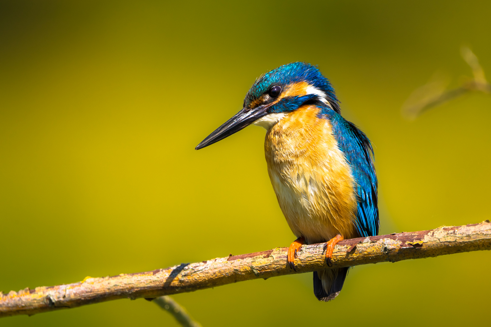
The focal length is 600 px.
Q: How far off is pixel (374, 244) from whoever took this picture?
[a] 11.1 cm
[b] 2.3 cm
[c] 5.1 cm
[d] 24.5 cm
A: d
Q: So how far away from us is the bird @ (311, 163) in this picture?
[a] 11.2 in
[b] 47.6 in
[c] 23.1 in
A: a
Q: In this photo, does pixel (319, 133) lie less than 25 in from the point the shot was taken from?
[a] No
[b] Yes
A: b
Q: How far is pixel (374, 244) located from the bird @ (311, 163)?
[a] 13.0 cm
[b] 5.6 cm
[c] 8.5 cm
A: b
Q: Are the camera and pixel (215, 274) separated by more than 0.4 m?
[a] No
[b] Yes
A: a
